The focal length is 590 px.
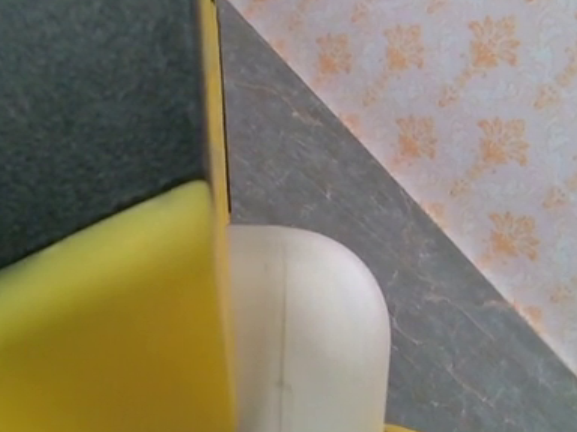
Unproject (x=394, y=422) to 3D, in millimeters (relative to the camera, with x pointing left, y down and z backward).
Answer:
(-79, 155, -446)

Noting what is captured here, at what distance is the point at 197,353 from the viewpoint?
0.055 metres

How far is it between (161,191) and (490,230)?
2.027ft

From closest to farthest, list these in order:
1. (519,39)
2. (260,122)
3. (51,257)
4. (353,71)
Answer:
(51,257) → (519,39) → (260,122) → (353,71)

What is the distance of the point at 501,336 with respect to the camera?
0.561 meters

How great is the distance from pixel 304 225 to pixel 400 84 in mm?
214

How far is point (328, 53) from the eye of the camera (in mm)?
709

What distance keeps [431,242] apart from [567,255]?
0.122m

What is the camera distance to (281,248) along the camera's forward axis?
7.7 cm

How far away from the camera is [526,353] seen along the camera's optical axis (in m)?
0.563

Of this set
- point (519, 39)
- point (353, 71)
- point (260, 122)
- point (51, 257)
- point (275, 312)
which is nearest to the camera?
point (51, 257)

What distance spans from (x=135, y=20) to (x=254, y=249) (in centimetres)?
3.8

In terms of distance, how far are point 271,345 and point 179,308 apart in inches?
0.88

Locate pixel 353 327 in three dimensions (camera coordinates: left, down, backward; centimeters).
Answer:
(-0.8, 1.4, -7.4)

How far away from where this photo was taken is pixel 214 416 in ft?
0.204

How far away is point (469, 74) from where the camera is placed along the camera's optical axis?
60.1cm

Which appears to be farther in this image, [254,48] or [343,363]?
[254,48]

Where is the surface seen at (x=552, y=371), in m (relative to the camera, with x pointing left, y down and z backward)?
(-0.241, 0.143, -0.561)

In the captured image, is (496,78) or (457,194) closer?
(496,78)

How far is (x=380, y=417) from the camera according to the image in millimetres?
78

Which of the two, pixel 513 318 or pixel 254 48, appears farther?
pixel 254 48

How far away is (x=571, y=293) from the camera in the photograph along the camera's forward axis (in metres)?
0.586

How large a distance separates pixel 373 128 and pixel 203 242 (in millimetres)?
658
